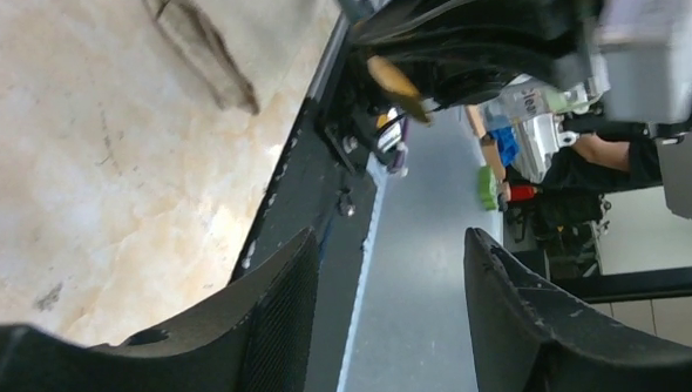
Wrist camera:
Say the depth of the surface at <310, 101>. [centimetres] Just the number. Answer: 39
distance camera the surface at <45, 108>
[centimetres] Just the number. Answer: 20
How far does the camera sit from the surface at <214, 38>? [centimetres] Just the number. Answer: 26
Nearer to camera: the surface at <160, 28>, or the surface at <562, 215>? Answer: surface at <160, 28>
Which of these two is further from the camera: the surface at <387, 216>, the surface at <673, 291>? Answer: surface at <673, 291>
